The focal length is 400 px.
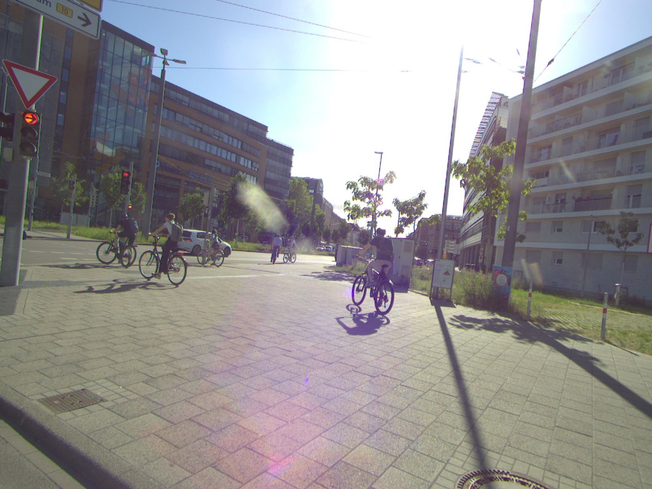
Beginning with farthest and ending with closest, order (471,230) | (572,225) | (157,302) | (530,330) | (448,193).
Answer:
(471,230) > (572,225) > (448,193) > (530,330) > (157,302)

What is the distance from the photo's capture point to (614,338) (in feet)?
27.1

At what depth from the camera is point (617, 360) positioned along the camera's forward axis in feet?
20.5

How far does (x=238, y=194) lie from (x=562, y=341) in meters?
31.7

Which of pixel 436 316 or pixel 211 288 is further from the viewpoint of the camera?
pixel 211 288

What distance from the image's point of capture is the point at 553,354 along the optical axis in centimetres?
630

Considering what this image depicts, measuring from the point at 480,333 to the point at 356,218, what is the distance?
18.2 metres

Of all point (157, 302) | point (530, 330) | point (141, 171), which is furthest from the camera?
point (141, 171)

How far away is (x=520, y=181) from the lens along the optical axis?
11.6 meters

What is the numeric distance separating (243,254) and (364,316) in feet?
83.5

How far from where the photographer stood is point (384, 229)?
876cm

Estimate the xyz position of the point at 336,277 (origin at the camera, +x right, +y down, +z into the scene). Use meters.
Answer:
(0.49, 1.39, 17.45)

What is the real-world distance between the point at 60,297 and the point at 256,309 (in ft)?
11.0

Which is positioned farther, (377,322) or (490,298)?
(490,298)

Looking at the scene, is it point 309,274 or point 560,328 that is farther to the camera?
point 309,274

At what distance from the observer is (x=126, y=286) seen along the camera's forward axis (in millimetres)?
9314

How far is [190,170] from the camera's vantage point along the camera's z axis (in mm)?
80193

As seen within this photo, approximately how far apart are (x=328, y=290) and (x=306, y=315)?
4662 mm

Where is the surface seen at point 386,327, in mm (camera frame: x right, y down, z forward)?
(1095, 1447, 7153)

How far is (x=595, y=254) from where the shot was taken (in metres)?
35.8

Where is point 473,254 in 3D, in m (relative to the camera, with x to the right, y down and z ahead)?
(25.13, 1.54, 66.71)

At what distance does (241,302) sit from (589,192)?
3989 cm

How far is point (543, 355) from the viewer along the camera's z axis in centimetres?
611
